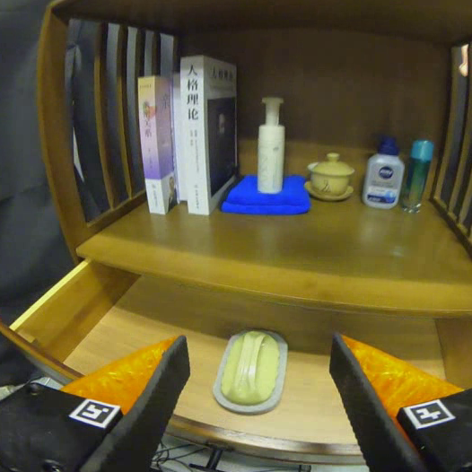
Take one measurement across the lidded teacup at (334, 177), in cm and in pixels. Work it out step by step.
True size ≈ 7.4 cm
Opposite edges: (309, 175), (353, 179)
Apparent size = √((353 - 309)² + (179 - 175)²) = 44 px
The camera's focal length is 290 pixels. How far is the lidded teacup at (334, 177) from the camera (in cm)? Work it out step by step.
Depth = focal length · true size / apparent size = 290 · 7.4 / 44 = 48.8 cm
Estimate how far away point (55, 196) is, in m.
0.299
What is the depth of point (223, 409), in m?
0.246
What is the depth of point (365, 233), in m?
0.398
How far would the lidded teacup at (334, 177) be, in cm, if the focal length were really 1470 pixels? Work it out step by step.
Depth = focal length · true size / apparent size = 1470 · 7.4 / 44 = 247.2 cm
